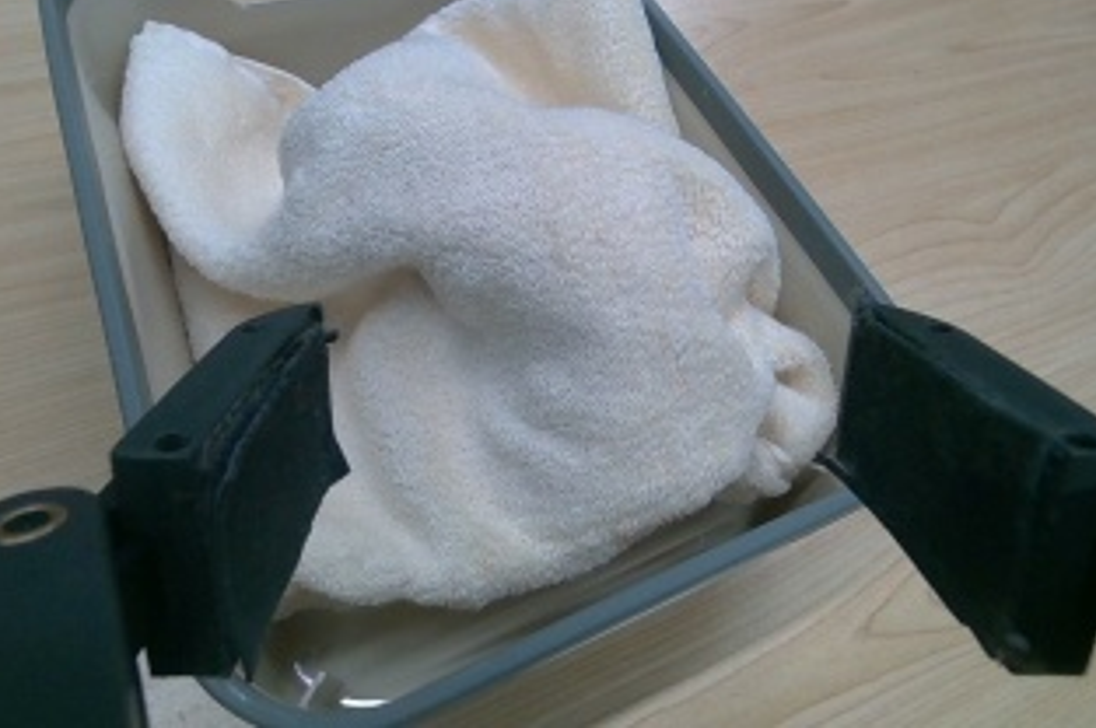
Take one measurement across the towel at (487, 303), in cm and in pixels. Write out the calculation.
Actual size: about 15.0 cm
Opposite edges: (384, 47), (594, 566)
Size in pixels = sqrt((594 - 384)^2 + (566 - 47)^2) = 560 px
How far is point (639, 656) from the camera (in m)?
0.239
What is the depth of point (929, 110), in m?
0.396
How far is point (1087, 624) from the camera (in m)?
0.070
